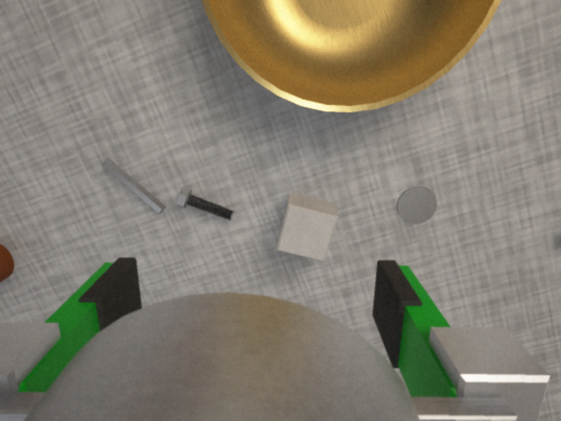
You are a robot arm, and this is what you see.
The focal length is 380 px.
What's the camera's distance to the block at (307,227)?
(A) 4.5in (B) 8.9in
(B)

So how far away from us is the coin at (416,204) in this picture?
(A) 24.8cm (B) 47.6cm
(A)

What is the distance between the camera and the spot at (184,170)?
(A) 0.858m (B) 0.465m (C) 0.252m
(C)

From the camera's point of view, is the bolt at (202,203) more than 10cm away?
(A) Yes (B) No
(A)

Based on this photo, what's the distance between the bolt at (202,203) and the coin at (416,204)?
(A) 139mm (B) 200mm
(A)

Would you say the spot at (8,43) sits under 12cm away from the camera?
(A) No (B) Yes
(A)

